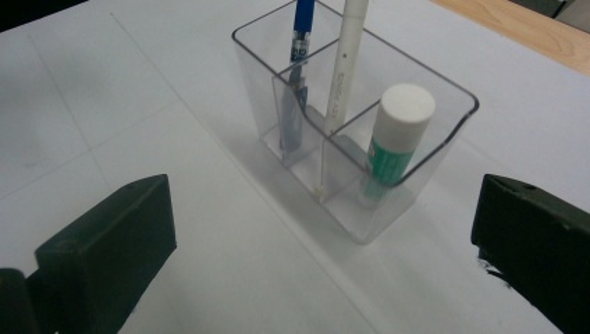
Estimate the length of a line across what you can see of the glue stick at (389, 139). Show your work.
Physical size ~ 6.2 cm
Opposite edges: (362, 197), (416, 85)
Apparent size = sqrt((416 - 362)**2 + (197 - 85)**2) = 124 px
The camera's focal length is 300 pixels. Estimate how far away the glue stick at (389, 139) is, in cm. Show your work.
Depth = focal length * physical size / apparent size = 300 * 6.2 / 124 = 15.0 cm
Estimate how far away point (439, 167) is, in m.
0.24
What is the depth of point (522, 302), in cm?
18.4
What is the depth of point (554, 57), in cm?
32.0
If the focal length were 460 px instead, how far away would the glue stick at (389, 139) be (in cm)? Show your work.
Depth = focal length * physical size / apparent size = 460 * 6.2 / 124 = 23.0 cm
